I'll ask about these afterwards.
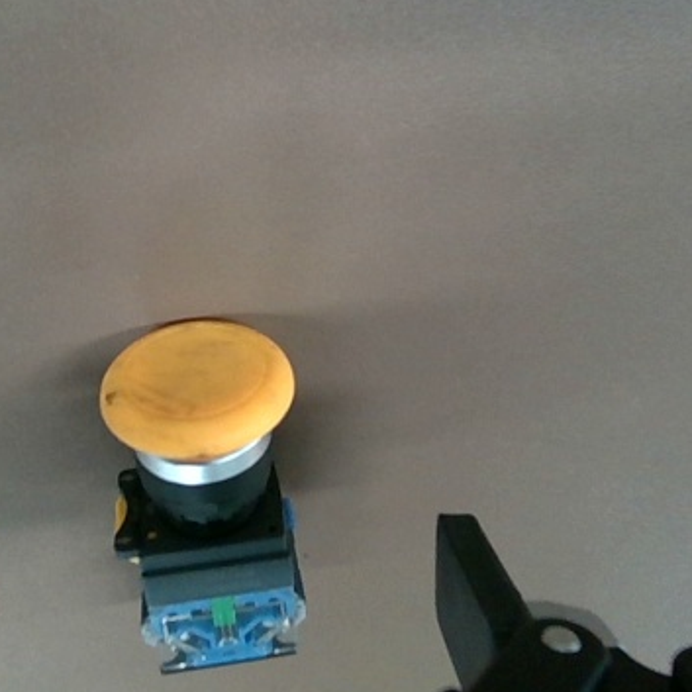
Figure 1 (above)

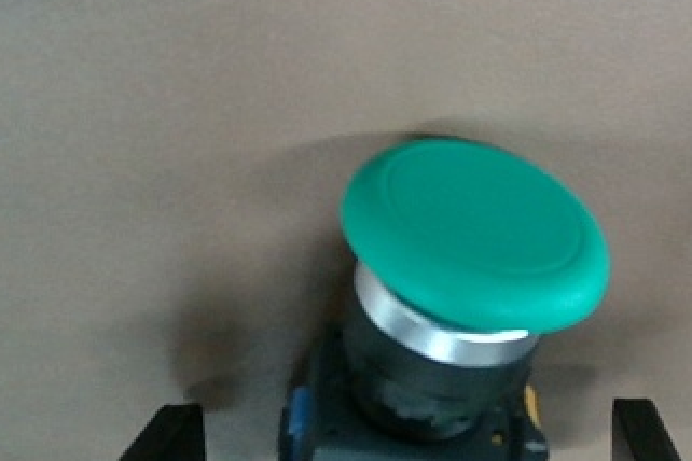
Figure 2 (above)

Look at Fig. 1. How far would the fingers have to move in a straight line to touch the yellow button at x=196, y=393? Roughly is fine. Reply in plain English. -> Straight-line range from the fingertips to the yellow button at x=196, y=393: 38 mm.
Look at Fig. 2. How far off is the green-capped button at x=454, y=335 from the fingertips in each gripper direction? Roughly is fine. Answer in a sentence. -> The gripper-frame move from the fingertips to the green-capped button at x=454, y=335 is 9 mm right, 37 mm up and 49 mm back.
